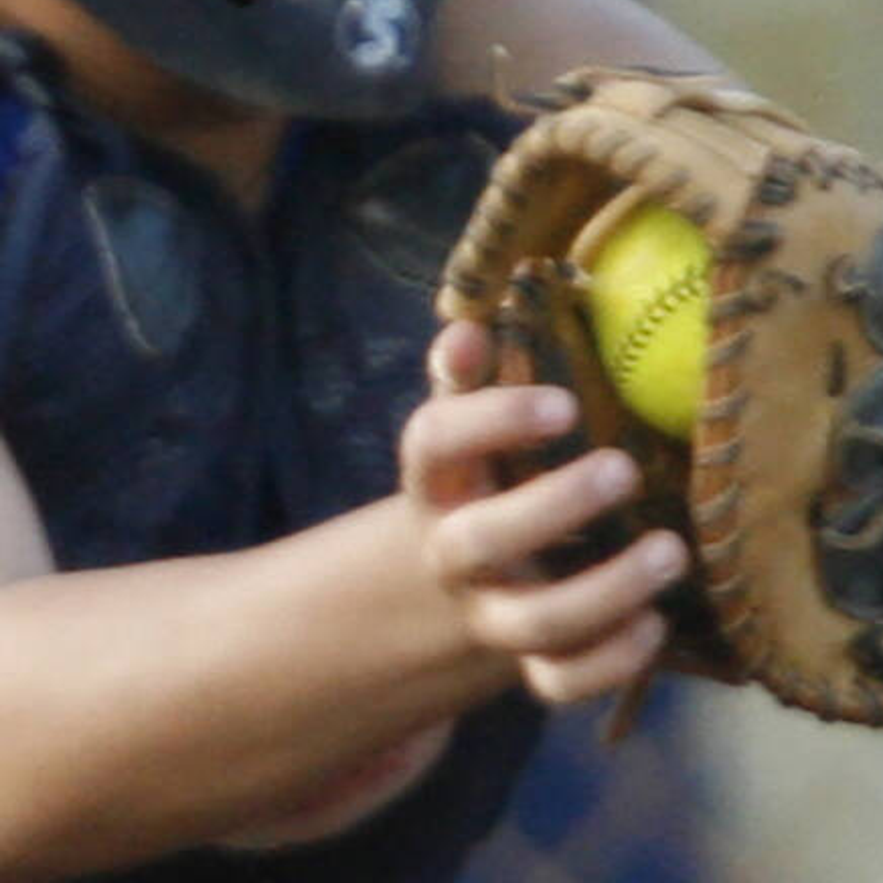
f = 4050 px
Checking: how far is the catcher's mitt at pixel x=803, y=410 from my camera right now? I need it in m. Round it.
1.66 meters
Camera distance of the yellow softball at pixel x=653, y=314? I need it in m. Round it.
1.64 meters
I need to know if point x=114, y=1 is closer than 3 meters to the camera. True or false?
true
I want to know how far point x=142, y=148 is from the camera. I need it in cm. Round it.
194 centimeters
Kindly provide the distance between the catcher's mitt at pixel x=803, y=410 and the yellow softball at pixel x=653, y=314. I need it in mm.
75 millimeters
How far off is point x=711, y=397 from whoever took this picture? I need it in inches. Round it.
64 inches
